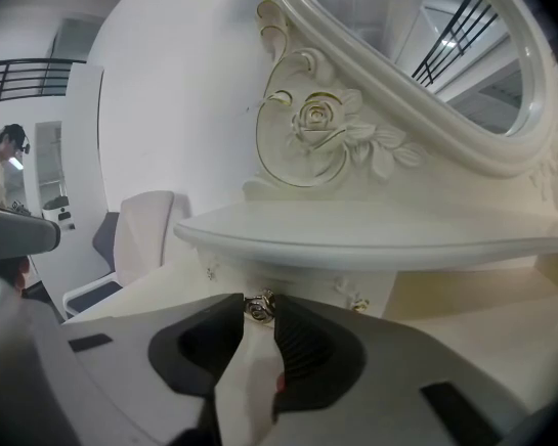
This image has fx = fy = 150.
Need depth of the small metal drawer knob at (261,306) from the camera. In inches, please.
4.1 inches.
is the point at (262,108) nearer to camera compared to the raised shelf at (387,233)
No.
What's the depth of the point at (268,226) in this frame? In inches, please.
4.1 inches.
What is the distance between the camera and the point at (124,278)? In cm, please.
40.7 centimeters.
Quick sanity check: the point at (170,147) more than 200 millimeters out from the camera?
Yes.
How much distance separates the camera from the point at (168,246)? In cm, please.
29.0 centimeters.
